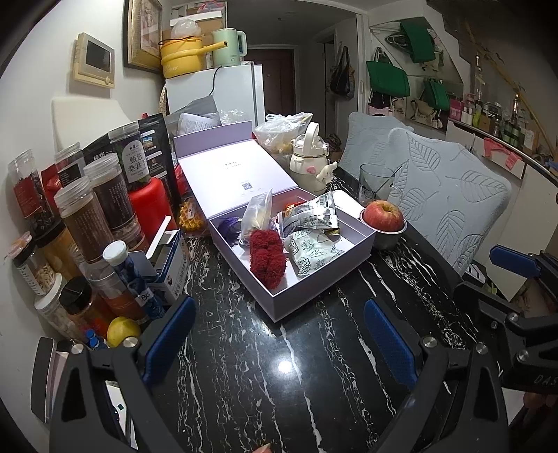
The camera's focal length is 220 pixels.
[request] Please compute the straight-line distance between the spot at column 344, row 120 and the spot at column 143, row 263. Report lengths in millimeters.
[reply] 2539mm
[request] Which one is less deep in the scene, the spot at column 127, row 161 or the spot at column 220, row 161?
[reply] the spot at column 127, row 161
[request] I want to know how far the spot at column 143, row 263 is from the camera. Report lengths in millimeters.
[reply] 241mm
[request] Estimate the camera's range to the spot at column 344, row 120. Report lengths in millimeters.
[reply] 2148mm
[request] Under 160mm from the camera, the spot at column 263, row 208?
[reply] nope
[request] Can you tell how far the spot at column 227, row 335 is from the camera? Report lengths in millimeters.
[reply] 267mm
